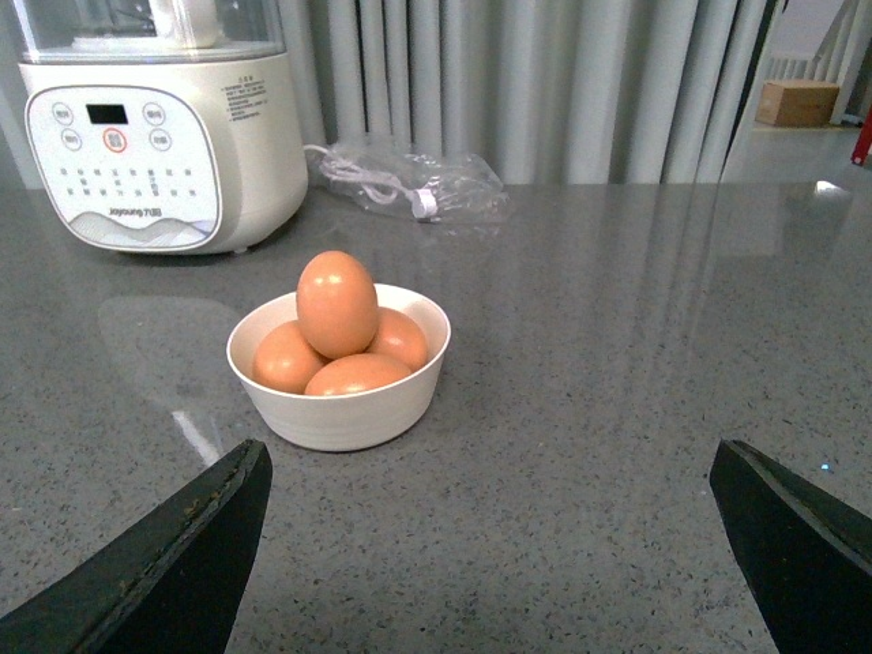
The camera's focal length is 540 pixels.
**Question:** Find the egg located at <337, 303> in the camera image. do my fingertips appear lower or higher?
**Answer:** lower

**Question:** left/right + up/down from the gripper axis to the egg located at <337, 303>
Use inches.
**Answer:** 2.3 to the left and 2.1 down

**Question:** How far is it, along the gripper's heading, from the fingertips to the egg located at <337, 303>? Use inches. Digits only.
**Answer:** 6.5

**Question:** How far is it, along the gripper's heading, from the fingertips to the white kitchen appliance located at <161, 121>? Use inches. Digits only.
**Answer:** 14.1

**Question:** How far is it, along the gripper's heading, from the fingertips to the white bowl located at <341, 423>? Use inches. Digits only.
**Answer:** 4.9

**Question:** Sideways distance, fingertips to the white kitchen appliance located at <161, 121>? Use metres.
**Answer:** 0.219 to the left

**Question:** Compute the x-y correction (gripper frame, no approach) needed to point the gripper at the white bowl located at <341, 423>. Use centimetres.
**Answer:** 5.3 to the left and 9.4 down

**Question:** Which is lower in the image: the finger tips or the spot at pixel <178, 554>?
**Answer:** the spot at pixel <178, 554>

